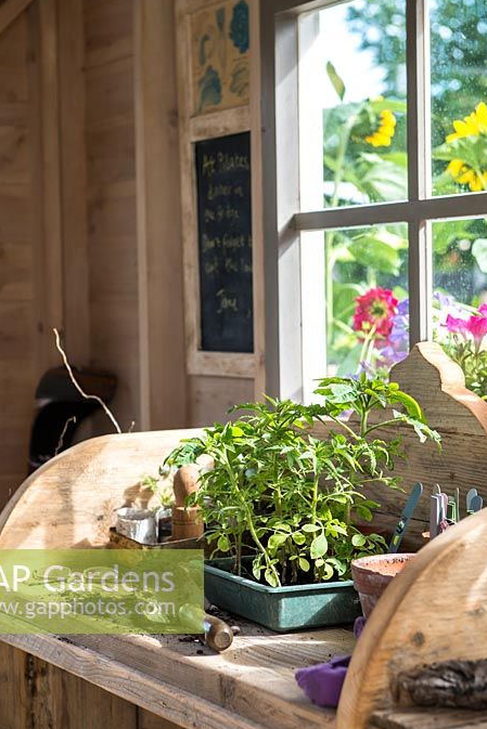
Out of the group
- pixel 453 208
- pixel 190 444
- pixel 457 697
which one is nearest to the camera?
pixel 457 697

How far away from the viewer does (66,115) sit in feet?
12.3

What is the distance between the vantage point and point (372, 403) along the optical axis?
202 centimetres

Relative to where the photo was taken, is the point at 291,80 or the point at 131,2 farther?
the point at 131,2

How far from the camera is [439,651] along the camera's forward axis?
145cm

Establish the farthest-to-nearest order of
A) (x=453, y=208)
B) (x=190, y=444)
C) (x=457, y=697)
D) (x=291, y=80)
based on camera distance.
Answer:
1. (x=291, y=80)
2. (x=453, y=208)
3. (x=190, y=444)
4. (x=457, y=697)

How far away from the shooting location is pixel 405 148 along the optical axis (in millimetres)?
2546

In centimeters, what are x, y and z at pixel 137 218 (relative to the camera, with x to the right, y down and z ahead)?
(-29, -40, 336)

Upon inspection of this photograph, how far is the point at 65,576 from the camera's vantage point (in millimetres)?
2259

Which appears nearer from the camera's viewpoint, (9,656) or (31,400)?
(9,656)

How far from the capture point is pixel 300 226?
9.31 feet

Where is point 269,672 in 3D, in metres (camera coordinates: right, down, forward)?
(0.03, 0.41, 1.65)

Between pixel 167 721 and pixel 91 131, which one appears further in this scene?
pixel 91 131

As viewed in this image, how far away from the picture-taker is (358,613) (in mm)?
1899

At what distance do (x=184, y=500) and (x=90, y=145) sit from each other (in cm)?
184

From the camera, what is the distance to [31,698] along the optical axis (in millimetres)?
2330

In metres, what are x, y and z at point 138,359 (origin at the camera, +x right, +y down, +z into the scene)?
(-0.30, -0.02, 3.51)

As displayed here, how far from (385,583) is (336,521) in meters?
0.23

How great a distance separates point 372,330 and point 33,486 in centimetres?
81

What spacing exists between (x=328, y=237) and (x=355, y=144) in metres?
0.22

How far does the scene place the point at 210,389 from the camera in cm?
324

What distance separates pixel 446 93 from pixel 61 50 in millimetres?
1659

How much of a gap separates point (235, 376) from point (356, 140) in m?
0.72
